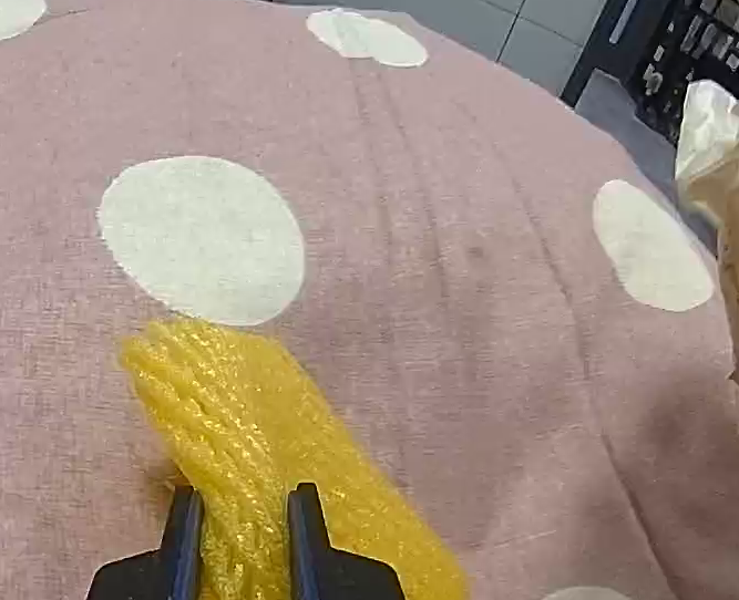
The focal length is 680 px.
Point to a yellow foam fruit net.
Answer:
(247, 478)

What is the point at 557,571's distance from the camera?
8.16 inches

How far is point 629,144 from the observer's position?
10.689 ft

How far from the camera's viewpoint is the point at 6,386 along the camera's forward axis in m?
0.153

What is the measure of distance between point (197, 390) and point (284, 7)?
28.6 cm

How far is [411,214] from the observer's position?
0.257 m

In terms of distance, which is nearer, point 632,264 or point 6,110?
point 6,110

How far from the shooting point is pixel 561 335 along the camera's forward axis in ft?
0.832

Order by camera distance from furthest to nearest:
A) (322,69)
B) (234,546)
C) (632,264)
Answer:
(322,69), (632,264), (234,546)

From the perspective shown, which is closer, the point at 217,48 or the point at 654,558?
the point at 654,558

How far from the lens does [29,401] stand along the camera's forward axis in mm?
154

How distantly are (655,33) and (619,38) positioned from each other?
0.817 ft

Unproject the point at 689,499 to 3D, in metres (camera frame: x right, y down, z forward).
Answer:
(0.122, 0.071, 0.226)

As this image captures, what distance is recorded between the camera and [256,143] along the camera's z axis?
0.837ft

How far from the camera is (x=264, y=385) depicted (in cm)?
14.0

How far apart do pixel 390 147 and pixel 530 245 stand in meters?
0.069

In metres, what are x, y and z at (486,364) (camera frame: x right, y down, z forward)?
(0.042, 0.023, 0.240)

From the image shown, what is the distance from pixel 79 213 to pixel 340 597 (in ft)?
0.522
